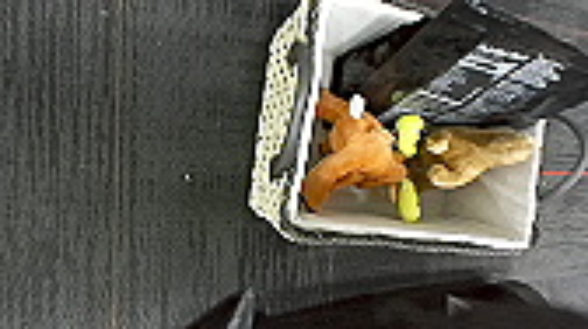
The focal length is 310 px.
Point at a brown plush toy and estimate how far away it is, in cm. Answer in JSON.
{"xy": [467, 148], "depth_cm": 44.3}
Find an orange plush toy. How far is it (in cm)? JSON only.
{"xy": [362, 162], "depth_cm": 41.4}
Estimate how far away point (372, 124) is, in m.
0.403
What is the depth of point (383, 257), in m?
0.589
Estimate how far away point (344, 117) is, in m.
0.411
